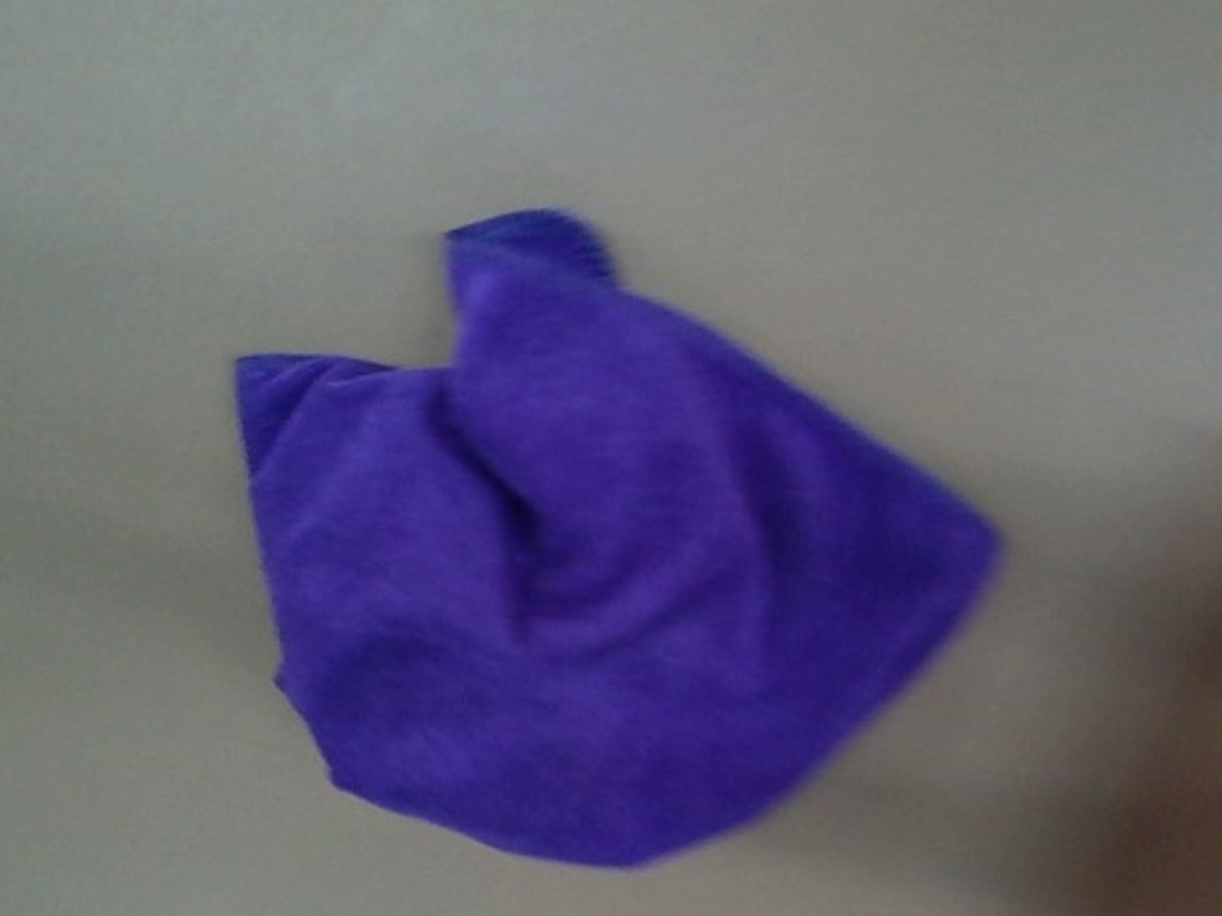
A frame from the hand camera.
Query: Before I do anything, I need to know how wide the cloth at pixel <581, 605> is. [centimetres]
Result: 20.7 cm
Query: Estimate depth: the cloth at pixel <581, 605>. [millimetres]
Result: 287 mm
